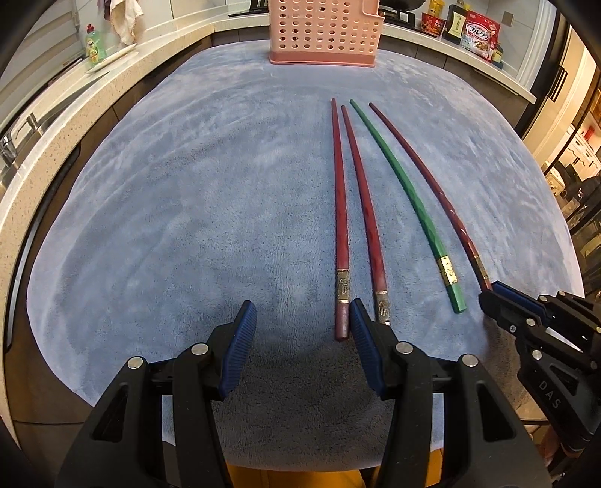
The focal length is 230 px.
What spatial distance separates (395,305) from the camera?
127 millimetres

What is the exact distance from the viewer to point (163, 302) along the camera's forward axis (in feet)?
0.398

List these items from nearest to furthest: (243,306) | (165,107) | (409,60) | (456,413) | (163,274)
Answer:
1. (456,413)
2. (243,306)
3. (163,274)
4. (165,107)
5. (409,60)

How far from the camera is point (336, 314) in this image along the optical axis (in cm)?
12.3

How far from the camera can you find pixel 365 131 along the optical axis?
0.202 meters

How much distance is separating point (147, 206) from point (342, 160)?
161 mm

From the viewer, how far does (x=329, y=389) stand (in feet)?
0.342

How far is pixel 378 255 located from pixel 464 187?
13.3cm

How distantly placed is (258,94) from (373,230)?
0.213m

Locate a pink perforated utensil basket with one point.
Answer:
(324, 32)

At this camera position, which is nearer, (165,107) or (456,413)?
(456,413)

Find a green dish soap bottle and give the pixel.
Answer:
(95,47)

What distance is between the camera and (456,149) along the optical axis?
205mm

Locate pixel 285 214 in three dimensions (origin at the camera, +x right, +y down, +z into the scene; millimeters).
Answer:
(-11, -20, 153)

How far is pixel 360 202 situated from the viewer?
0.159 m

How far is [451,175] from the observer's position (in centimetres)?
18.4

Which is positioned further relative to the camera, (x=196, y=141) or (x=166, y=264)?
(x=196, y=141)

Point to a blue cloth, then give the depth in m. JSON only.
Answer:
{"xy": [206, 207], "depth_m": 0.153}

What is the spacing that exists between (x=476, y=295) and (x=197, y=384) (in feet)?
0.575

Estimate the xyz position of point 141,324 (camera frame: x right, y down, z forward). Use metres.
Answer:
(-0.101, 0.051, 0.113)
